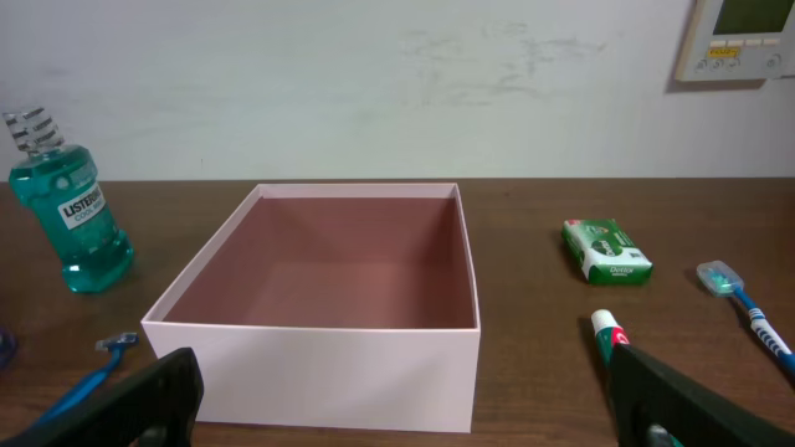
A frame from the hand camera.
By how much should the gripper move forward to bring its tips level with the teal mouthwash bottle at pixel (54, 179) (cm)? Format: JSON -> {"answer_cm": 26.5}
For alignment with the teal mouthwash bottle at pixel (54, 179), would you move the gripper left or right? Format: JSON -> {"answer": "left"}
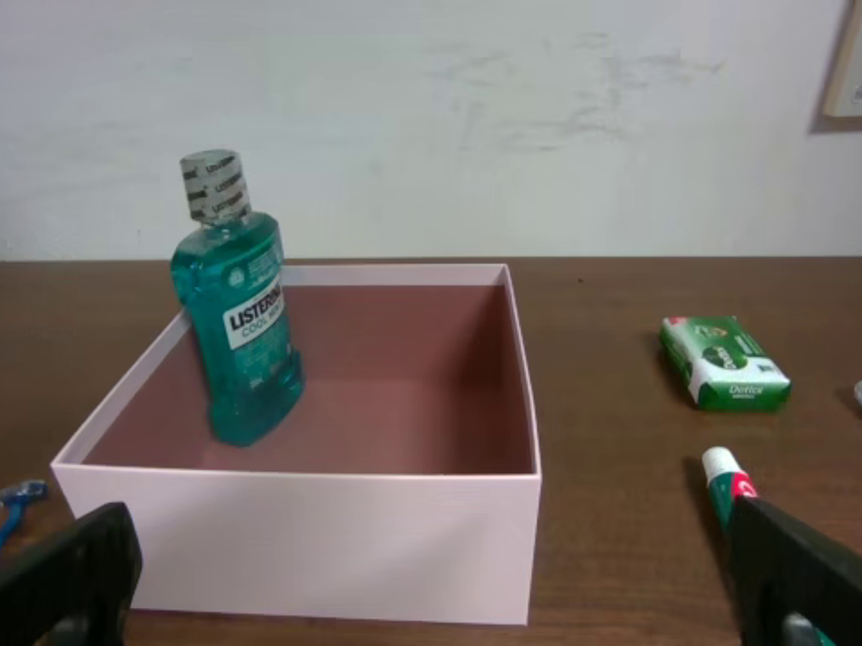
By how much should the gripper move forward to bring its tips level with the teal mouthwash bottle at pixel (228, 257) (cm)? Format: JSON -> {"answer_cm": 22.6}
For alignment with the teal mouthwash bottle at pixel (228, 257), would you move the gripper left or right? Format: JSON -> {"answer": "left"}
